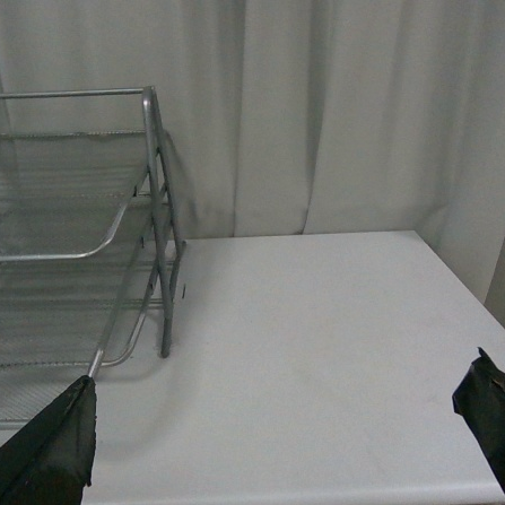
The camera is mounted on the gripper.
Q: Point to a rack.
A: <156, 215>
